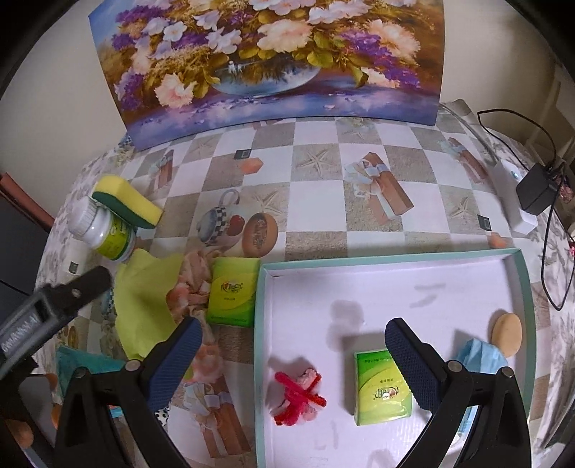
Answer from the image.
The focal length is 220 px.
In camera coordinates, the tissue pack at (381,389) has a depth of 13.5 centimeters.
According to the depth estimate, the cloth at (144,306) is 15.7 centimeters from the camera.
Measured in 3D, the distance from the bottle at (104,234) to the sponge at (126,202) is 5.3 centimeters.
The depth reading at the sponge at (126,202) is 20.3 centimeters.
